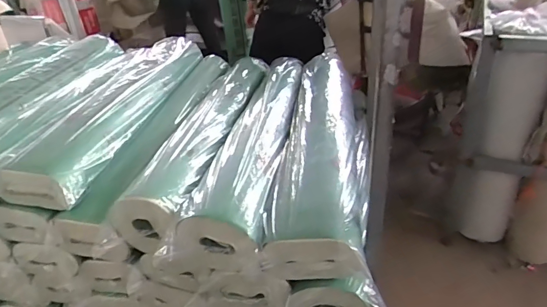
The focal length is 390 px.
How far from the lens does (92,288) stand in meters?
1.273

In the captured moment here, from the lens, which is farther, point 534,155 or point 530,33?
point 534,155

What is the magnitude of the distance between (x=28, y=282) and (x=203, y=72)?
3.845 ft

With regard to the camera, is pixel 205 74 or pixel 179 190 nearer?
pixel 179 190

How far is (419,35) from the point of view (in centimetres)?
215.0

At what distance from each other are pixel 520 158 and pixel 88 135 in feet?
5.649

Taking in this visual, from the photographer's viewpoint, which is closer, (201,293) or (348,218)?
(348,218)

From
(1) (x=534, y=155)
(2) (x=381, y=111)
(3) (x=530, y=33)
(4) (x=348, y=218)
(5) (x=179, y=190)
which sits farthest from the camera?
(1) (x=534, y=155)

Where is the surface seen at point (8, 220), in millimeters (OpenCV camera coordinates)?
(-792, 200, 1163)

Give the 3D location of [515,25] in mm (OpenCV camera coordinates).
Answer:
(894, -474, 1436)

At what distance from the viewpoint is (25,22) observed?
7.898 ft

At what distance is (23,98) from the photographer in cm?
157.1

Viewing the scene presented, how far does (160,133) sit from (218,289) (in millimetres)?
689

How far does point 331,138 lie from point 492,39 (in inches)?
28.83

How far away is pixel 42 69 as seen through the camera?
1.781 m

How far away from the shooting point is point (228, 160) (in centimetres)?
112.8

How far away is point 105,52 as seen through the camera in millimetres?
2019

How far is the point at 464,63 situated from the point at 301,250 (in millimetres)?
1617

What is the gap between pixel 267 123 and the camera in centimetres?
138.6

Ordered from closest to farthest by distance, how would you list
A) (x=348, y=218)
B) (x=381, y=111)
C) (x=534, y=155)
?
(x=381, y=111)
(x=348, y=218)
(x=534, y=155)

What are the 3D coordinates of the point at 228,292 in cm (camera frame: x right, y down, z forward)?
(-12.3, 38.3, 107.1)

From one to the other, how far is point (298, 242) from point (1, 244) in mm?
939

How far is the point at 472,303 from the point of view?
1.633 meters
